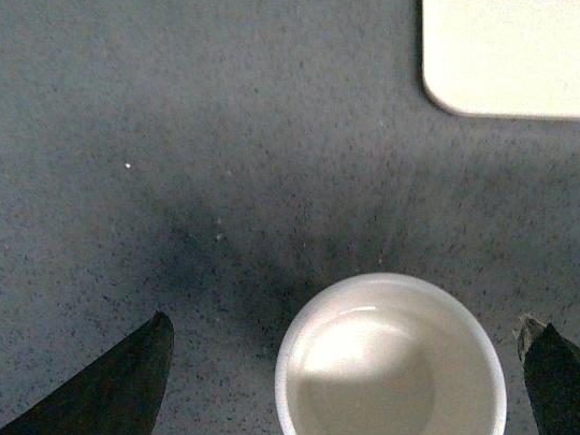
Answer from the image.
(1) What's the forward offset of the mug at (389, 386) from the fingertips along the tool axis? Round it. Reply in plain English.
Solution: The gripper's remaining advance to be level with the mug at (389, 386) is 0.10 m.
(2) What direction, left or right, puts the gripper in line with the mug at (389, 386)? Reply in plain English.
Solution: Aligning the TCP with the mug at (389, 386) requires a shift to the right.
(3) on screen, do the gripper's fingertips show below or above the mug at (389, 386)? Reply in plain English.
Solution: The gripper's fingertips appear above the mug at (389, 386) in the photo.
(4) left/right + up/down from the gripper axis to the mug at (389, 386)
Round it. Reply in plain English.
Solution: To center the mug at (389, 386) on the tool axis, the gripper moves 0.04 m right and 0.13 m down.
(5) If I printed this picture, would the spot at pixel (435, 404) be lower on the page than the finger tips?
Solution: Yes.
